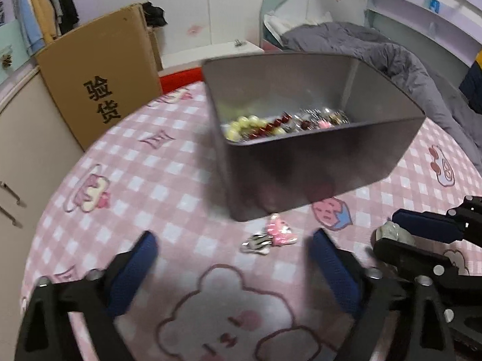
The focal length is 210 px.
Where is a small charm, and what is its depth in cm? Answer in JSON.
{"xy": [278, 228], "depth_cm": 11.9}
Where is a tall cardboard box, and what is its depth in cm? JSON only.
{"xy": [99, 73], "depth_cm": 58.0}
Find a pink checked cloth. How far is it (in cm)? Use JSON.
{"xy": [218, 324], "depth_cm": 9.1}
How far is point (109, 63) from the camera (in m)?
0.572
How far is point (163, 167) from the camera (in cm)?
15.9
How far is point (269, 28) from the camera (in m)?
1.145
